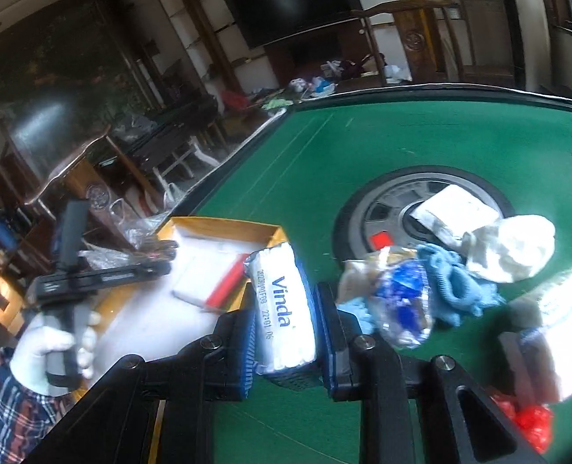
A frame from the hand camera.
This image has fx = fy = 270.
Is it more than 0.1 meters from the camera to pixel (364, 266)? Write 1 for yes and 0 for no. 1
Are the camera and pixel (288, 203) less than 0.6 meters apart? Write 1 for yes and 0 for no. 1
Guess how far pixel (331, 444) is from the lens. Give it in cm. 15.8 centimeters.
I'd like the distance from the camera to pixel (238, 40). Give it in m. 2.297 meters.
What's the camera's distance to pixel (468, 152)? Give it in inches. 12.9 inches.
